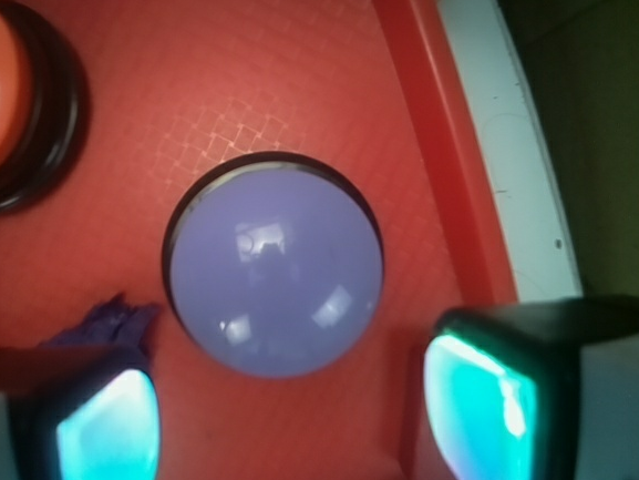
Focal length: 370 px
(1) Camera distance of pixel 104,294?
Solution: 14.5 cm
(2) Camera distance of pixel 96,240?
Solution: 14.3 cm
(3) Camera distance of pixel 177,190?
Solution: 14.5 cm
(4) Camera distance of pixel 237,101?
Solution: 14.5 cm
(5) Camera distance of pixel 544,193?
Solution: 17.4 cm
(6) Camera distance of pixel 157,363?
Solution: 15.1 cm
